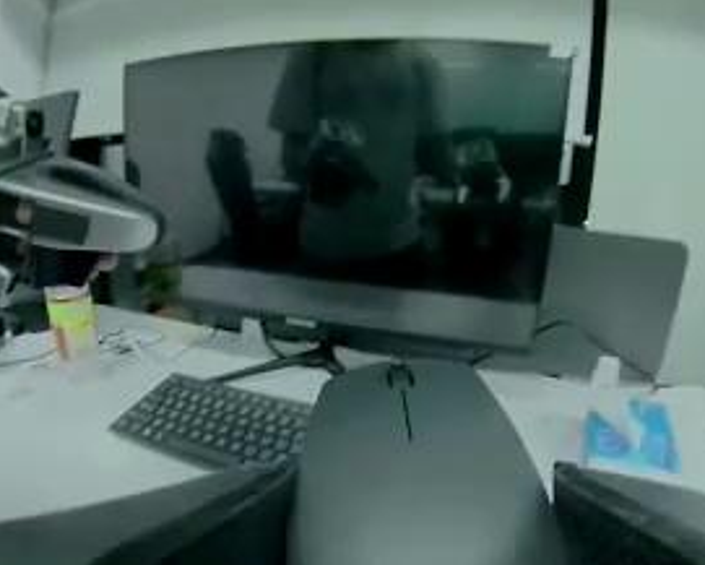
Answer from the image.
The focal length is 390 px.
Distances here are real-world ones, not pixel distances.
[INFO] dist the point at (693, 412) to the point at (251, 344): 743 millimeters
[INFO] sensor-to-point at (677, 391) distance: 503 millimeters
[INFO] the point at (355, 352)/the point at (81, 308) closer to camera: the point at (81, 308)
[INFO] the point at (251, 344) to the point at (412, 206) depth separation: 257 millimeters
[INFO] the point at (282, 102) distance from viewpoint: 459 millimeters
